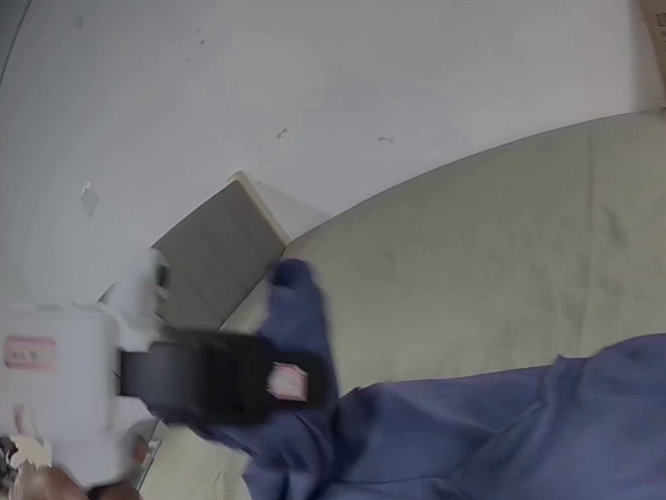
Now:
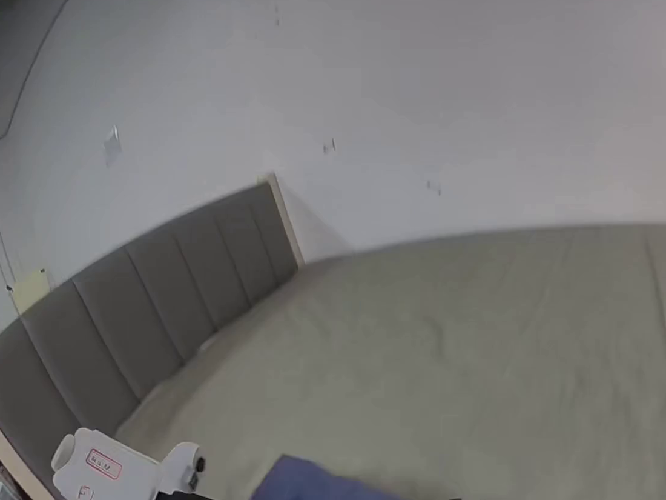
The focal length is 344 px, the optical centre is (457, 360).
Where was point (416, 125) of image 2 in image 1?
[352, 90]
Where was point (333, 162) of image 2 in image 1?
[290, 145]
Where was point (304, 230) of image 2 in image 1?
[283, 213]
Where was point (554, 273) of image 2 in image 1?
[496, 184]
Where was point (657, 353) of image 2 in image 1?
[580, 225]
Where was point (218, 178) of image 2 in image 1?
[193, 192]
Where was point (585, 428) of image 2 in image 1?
[501, 301]
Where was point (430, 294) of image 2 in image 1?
[389, 233]
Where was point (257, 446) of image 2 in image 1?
hidden
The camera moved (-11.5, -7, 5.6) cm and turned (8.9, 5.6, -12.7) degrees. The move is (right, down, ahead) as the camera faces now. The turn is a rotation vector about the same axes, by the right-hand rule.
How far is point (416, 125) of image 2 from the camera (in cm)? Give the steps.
In image 1: (352, 90)
Lens distortion: too large to triangulate
Estimated depth ≈ 89.8 cm
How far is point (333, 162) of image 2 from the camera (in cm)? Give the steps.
In image 1: (290, 145)
Lens distortion: too large to triangulate
Estimated depth ≈ 100.0 cm
